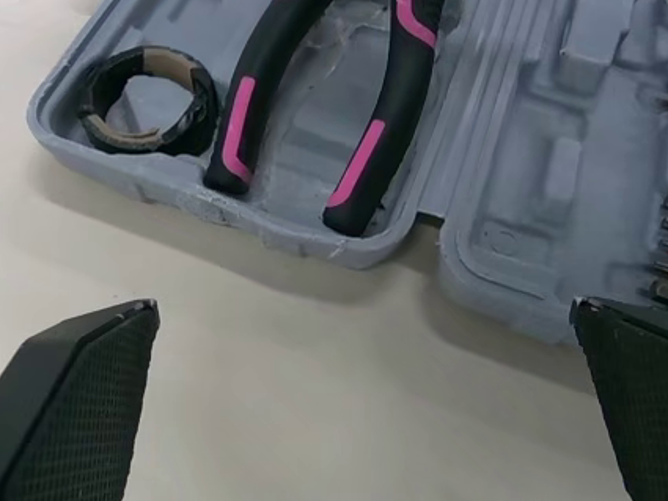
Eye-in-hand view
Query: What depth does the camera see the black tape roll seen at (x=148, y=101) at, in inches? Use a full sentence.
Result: The camera is separated from the black tape roll seen at (x=148, y=101) by 8.0 in.
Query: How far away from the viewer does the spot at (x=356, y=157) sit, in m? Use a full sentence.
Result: The z-distance from the camera to the spot at (x=356, y=157) is 0.178 m.
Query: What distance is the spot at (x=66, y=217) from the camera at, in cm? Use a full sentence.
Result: The spot at (x=66, y=217) has a depth from the camera of 20.1 cm.
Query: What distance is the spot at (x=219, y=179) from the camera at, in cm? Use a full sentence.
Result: Along the camera's viewing axis, the spot at (x=219, y=179) is 18.0 cm out.
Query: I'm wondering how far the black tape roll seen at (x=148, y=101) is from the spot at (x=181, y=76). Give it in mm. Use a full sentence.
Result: In the real scene, the spot at (x=181, y=76) and the black tape roll seen at (x=148, y=101) are separated by 14 mm, point to point.
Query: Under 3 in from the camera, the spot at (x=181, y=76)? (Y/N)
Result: N.
